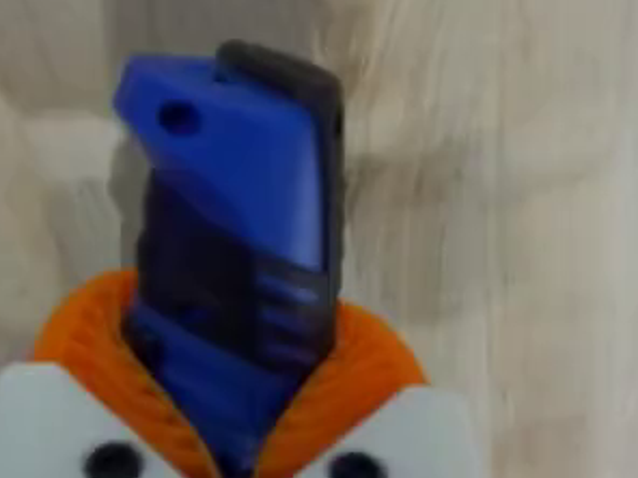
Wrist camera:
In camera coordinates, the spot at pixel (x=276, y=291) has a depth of 165 mm.
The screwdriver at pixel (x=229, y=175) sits 160 mm from the camera.
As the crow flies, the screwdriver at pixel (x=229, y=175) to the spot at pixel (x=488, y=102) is 130 mm.
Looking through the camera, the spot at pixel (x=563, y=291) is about 315 mm away.
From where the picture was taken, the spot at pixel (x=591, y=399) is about 351 mm away.
